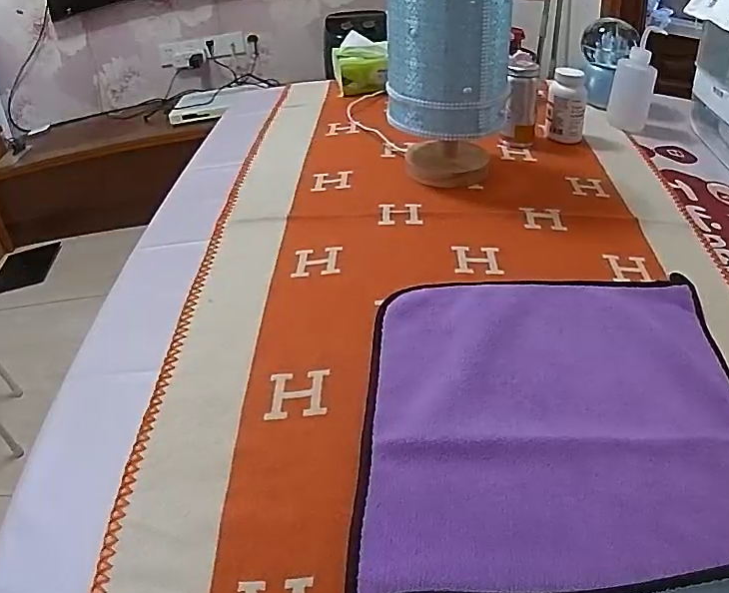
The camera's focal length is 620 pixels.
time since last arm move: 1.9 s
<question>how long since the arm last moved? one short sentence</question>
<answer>The arm last moved 1.9 s ago.</answer>
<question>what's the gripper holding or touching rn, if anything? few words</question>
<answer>nothing, no gripper in view</answer>
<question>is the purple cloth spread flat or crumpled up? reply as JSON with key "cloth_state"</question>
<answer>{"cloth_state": "spread flat"}</answer>
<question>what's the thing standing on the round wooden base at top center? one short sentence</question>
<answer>It's a light blue lamp with a cylindrical shade.</answer>
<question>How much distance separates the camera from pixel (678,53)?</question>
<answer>162.1 centimetres</answer>
